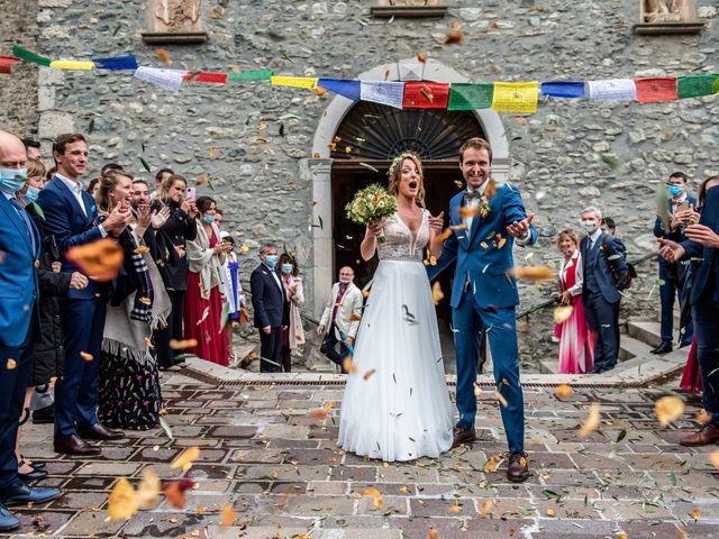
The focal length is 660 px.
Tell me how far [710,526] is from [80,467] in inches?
145

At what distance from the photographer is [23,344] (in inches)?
142

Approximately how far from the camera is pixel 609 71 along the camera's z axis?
1002 cm

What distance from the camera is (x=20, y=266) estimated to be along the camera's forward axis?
3.57m

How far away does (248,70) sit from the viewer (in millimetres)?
10203

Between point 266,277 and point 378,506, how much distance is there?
16.3ft

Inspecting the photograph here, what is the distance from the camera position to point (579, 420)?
546cm

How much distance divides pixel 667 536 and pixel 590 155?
25.4ft

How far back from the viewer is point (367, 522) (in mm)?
3414

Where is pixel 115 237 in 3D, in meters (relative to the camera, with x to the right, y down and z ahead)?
(-1.74, -0.23, 4.67)

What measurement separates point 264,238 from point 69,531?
726cm

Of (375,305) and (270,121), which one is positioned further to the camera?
(270,121)

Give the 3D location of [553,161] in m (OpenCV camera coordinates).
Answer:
(3.00, -1.68, 10.15)

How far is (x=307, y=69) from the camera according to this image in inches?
403

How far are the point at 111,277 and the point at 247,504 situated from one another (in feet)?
6.53

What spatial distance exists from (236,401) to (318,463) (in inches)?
75.9

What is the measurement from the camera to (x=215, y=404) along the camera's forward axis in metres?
5.93

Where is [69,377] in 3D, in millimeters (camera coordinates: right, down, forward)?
(-1980, 739, 4477)

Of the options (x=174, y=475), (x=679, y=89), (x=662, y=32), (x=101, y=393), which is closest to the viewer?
(x=174, y=475)

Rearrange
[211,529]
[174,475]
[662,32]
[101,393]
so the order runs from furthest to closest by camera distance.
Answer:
[662,32], [101,393], [174,475], [211,529]

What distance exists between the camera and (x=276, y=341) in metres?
8.35

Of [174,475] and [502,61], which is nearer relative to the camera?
[174,475]

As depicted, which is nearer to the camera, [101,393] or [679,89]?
[101,393]
